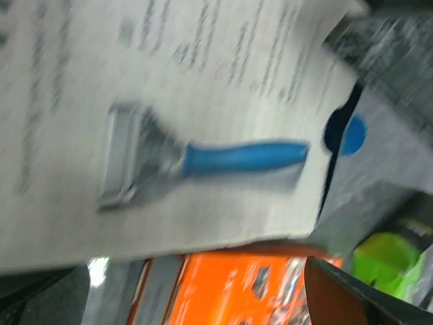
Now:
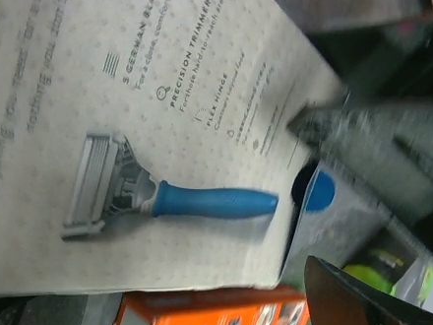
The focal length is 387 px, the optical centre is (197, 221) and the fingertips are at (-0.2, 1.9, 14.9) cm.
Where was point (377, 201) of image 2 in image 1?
[422, 124]
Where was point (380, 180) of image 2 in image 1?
[426, 100]
